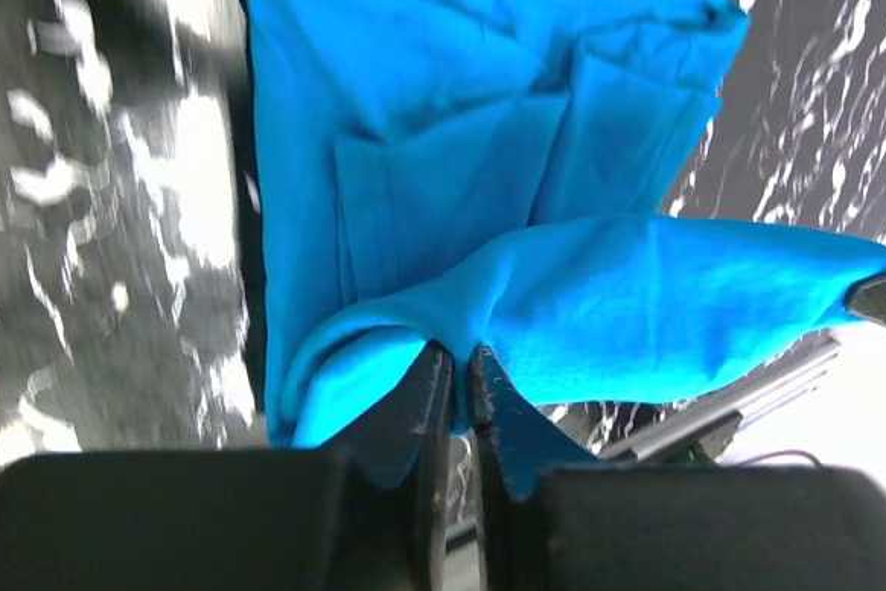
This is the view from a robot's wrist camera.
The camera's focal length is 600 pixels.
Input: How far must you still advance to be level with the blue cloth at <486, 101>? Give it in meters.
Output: roughly 0.127 m
